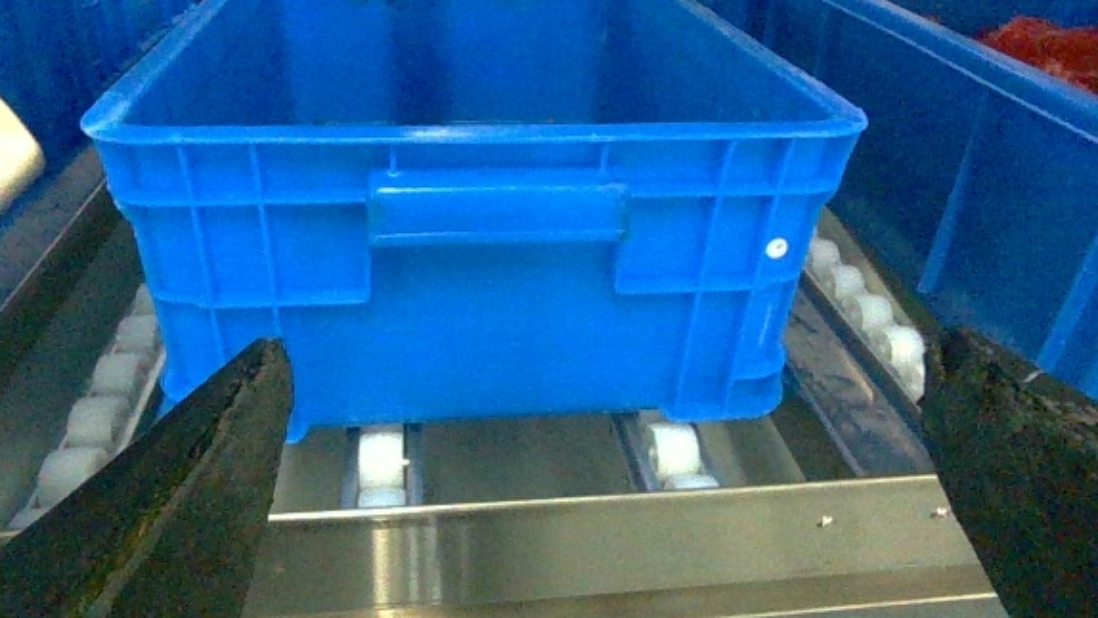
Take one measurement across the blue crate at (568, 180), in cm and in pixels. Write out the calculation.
Physical size ≈ 30.3 cm
Edges: (117, 201), (843, 168)
Size in pixels = √((843 - 117)² + (201 - 168)²) = 727 px
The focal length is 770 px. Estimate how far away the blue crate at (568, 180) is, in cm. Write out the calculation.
Distance from the camera = focal length · physical size / size in pixels = 770 · 30.3 / 727 = 32.1 cm
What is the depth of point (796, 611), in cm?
37.2
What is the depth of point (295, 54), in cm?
69.0
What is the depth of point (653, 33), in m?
0.596
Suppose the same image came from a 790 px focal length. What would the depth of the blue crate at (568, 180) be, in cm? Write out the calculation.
Distance from the camera = focal length · physical size / size in pixels = 790 · 30.3 / 727 = 32.9 cm
